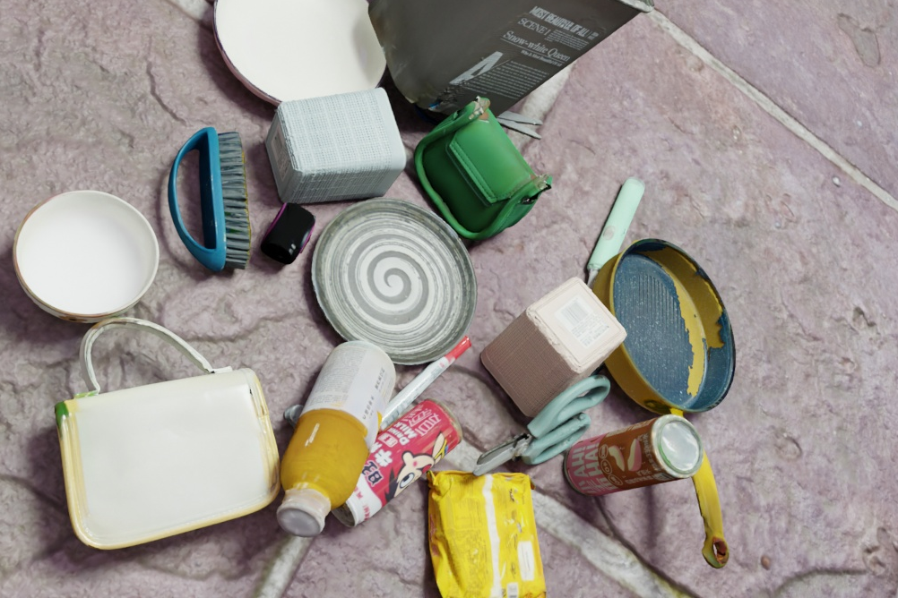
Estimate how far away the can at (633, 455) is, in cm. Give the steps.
Opposite edges: (563, 469), (700, 441)
Actual span across the view ≈ 13.4 cm
Apparent span = √((700 − 563)² + (469 − 441)²) = 140 px
Focal length ≈ 820 px
Distance from the camera = focal length × actual span / apparent span = 820 × 13.4 / 140 = 78.5 cm
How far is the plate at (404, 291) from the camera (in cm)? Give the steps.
Opposite edges: (395, 198), (395, 363)
Actual span across the view ≈ 16.7 cm
Apparent span = 363 − 198 = 165 px
Distance from the camera = focal length × actual span / apparent span = 820 × 16.7 / 165 = 83.0 cm
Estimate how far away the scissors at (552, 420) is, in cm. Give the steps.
Opposite edges: (479, 475), (605, 376)
Actual span across the view ≈ 15.1 cm
Apparent span = √((605 − 479)² + (475 − 376)²) = 160 px
Distance from the camera = focal length × actual span / apparent span = 820 × 15.1 / 160 = 77.4 cm
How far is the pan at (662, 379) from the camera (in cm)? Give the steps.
Opposite edges: (593, 289), (728, 555)
Actual span across the view ≈ 31.2 cm
Apparent span = √((728 − 593)² + (555 − 289)²) = 298 px
Distance from the camera = focal length × actual span / apparent span = 820 × 31.2 / 298 = 85.9 cm
